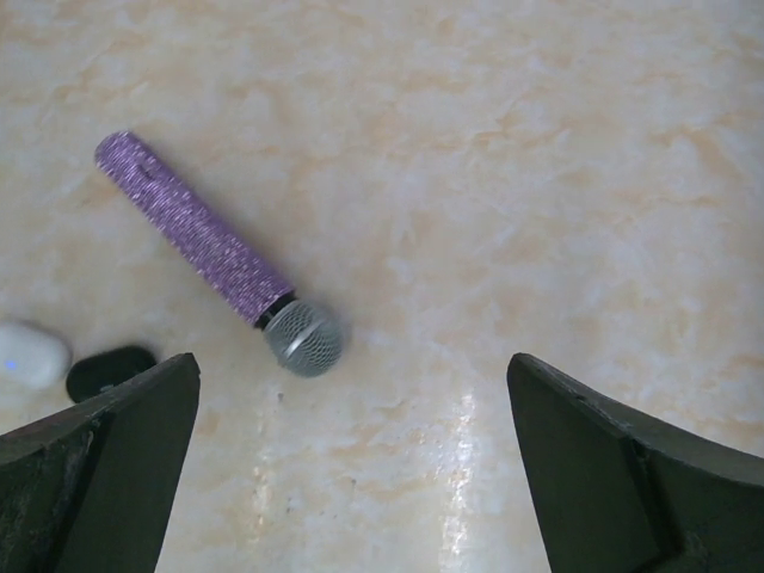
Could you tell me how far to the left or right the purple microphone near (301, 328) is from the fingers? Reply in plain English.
4 cm to the left, roughly.
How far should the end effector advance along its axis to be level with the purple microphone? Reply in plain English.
About 13 cm, forward only.
